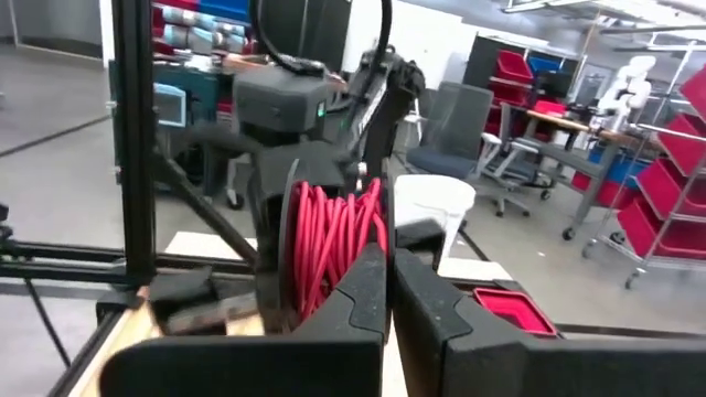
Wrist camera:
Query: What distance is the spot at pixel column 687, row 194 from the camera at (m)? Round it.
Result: Approx. 2.4 meters
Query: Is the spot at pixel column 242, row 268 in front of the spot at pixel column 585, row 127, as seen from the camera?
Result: Yep
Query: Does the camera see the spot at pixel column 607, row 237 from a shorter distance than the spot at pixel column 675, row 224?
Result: Nope
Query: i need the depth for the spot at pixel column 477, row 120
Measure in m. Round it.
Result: Approx. 2.9 meters
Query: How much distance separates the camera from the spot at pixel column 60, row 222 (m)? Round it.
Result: Approx. 2.0 meters
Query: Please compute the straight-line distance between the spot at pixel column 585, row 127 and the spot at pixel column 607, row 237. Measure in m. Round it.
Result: Approx. 1.0 meters
